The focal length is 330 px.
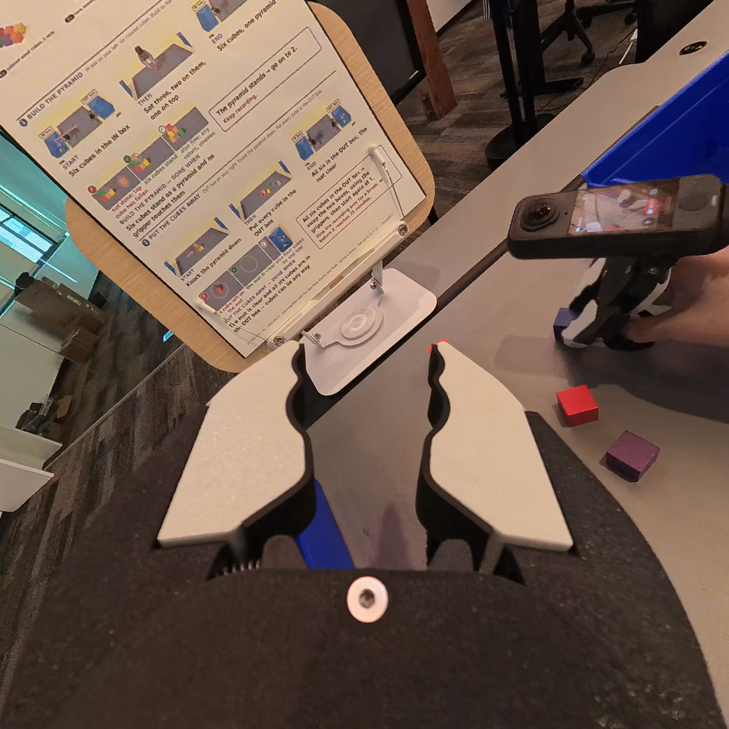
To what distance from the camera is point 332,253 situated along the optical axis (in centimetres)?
38.2

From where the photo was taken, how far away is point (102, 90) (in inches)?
11.98

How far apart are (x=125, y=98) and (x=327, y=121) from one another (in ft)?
0.60

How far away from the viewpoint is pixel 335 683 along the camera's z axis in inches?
1.63

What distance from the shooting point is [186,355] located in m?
2.60

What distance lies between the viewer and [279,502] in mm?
67

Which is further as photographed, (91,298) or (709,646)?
(91,298)

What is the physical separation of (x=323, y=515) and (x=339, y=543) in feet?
0.10

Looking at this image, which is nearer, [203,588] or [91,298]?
[203,588]

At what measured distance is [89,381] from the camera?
3448mm

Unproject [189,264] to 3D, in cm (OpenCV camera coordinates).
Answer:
(-18.0, -10.2, 35.0)

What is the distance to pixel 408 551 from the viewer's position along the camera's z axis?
1.049 ft

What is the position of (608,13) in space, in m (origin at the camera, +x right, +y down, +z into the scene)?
(1.649, -2.362, 2.226)

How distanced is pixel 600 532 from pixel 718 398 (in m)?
0.32

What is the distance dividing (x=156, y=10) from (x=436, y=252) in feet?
1.38

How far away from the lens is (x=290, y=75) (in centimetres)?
33.0

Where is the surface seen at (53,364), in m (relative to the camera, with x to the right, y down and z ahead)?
(-3.661, 0.011, 4.034)

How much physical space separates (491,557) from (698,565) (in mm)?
279

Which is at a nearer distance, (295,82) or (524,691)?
(524,691)

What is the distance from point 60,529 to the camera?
6.908 feet

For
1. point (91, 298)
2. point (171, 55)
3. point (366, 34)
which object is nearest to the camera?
point (171, 55)

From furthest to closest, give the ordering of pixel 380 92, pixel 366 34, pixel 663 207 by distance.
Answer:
pixel 366 34, pixel 380 92, pixel 663 207

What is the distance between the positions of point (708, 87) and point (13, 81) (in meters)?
0.67
